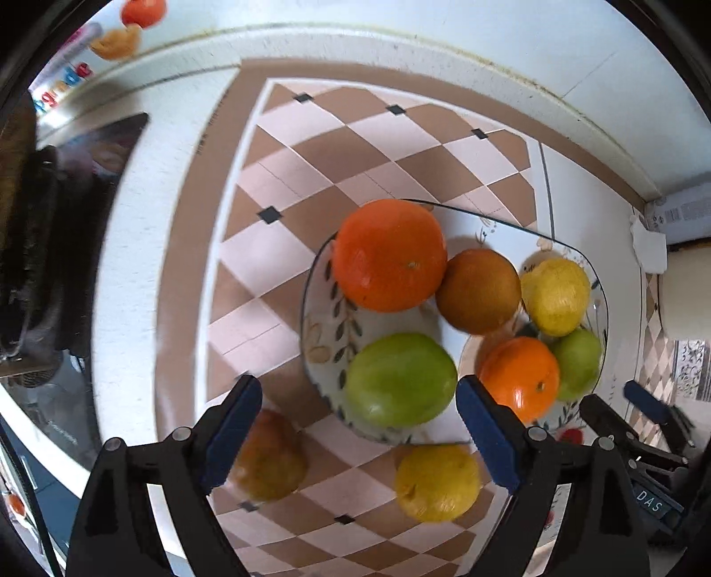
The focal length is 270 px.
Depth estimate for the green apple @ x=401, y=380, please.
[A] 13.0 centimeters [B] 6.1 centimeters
[A]

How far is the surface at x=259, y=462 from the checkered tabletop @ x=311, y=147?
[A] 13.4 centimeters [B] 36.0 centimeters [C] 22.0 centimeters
[C]

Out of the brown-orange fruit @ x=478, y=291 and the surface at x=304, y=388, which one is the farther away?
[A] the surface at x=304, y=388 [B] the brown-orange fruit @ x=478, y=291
[A]

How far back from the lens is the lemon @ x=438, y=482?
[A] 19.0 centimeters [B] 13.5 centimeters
[B]

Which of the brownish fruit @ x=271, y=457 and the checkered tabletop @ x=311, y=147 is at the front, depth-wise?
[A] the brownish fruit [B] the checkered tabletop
[A]

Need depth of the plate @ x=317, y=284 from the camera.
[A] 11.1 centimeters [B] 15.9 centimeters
[B]

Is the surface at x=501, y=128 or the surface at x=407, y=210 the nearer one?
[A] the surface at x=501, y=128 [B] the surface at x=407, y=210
[B]

